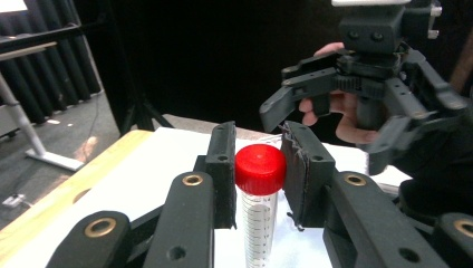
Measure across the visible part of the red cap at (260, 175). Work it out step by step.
True size ~ 2.0 cm
Edges: (260, 144), (260, 194)
Apparent size = 194 - 144 = 50 px
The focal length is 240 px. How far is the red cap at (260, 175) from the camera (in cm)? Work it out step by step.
Depth = focal length * true size / apparent size = 240 * 2.0 / 50 = 9.6 cm
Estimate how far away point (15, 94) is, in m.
1.812
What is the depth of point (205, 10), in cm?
110.5
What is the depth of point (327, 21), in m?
0.962
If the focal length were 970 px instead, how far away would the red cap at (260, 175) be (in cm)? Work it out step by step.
Depth = focal length * true size / apparent size = 970 * 2.0 / 50 = 38.8 cm
